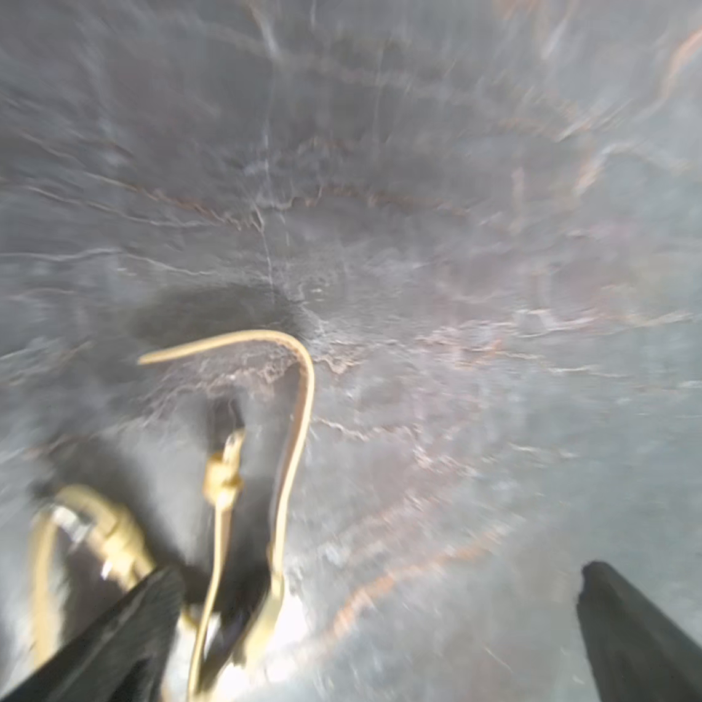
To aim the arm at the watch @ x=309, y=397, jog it 0.024 m left and 0.012 m up.
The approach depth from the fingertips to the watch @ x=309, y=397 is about 0.060 m.
